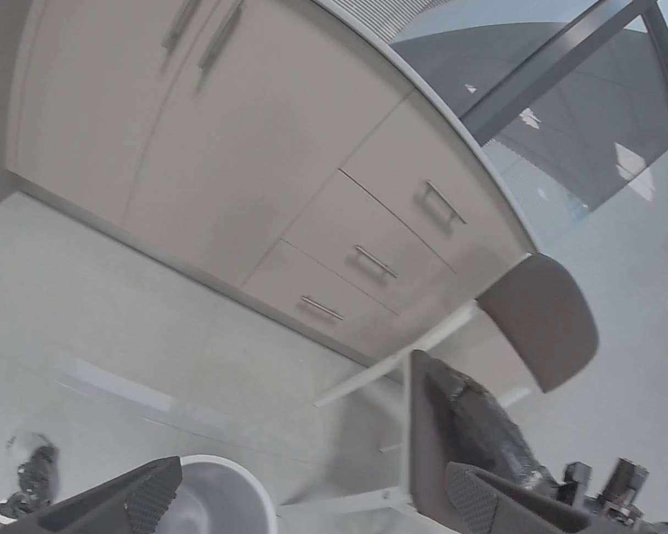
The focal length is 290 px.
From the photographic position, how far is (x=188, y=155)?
0.565 m

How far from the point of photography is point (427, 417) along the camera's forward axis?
1.539 feet

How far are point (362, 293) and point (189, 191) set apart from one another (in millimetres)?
535

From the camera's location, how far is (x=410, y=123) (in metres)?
0.550

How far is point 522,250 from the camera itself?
737 millimetres

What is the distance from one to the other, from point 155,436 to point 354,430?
0.665 meters

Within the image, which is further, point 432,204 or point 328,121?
point 432,204

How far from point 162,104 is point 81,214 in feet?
1.515

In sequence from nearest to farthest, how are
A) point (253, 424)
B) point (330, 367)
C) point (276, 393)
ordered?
1. point (253, 424)
2. point (276, 393)
3. point (330, 367)

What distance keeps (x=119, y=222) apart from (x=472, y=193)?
0.880 meters

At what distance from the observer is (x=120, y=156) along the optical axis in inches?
21.31

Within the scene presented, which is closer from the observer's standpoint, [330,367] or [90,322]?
[90,322]

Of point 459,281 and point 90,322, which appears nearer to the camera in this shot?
point 90,322

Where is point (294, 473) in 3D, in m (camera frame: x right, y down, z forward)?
(-0.100, 0.563, 0.646)

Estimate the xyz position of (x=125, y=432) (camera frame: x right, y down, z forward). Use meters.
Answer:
(-0.447, 0.336, 0.443)

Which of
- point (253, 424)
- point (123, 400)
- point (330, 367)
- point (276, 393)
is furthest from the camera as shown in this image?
point (330, 367)

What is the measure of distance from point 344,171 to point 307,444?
29.43 inches

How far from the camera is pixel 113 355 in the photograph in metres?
0.533

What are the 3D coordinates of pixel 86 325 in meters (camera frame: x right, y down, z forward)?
(-0.594, 0.115, 0.528)

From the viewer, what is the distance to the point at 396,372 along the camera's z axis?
117.8cm

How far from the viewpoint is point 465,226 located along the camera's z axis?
694 millimetres

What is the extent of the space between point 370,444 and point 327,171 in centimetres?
90.2

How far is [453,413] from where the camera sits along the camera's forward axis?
494mm
